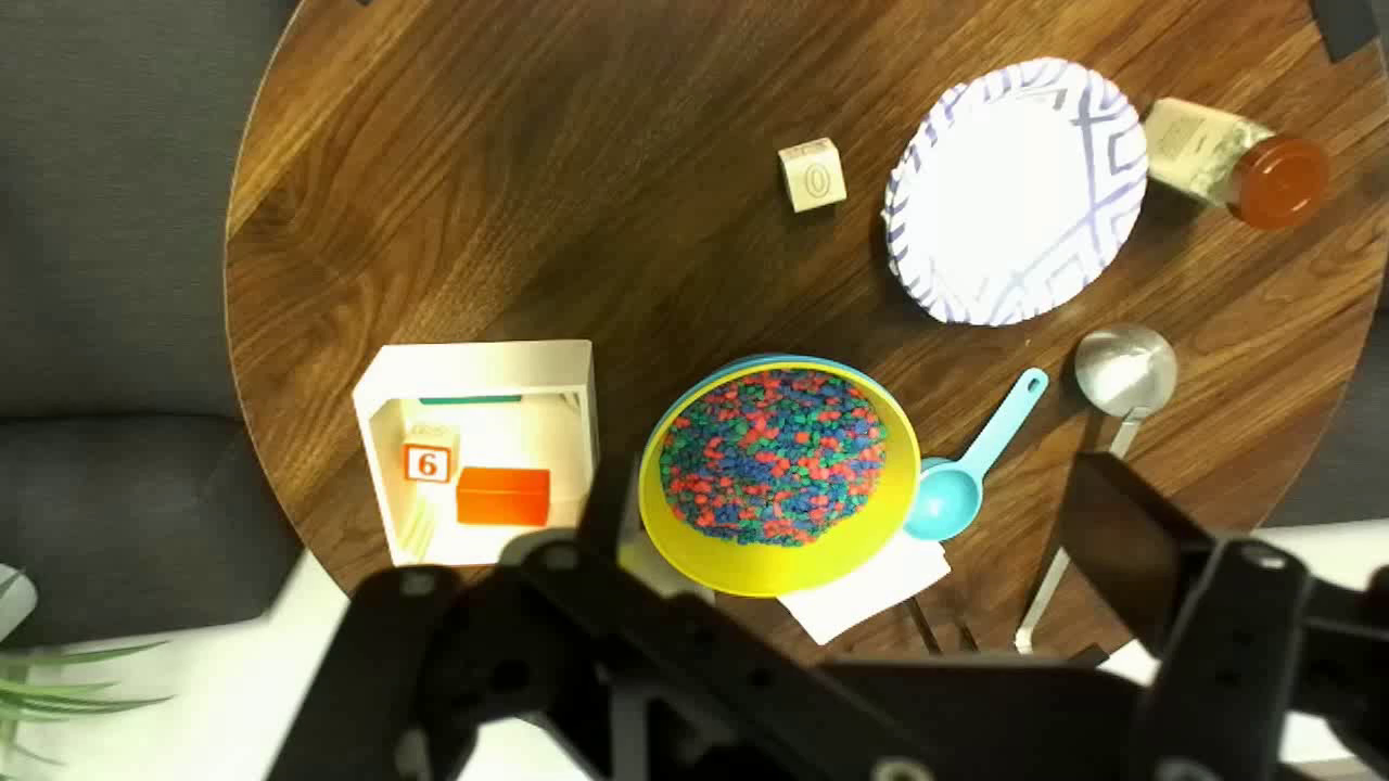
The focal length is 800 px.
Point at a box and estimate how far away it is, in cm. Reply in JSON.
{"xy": [478, 367], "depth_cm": 48.4}
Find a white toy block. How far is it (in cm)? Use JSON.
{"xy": [813, 176], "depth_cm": 44.5}
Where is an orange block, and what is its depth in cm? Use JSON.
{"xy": [501, 497], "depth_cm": 53.4}
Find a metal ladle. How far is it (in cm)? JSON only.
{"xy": [1125, 370], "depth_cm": 51.5}
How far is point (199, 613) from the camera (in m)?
1.22
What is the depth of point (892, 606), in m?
0.65
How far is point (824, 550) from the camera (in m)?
0.55
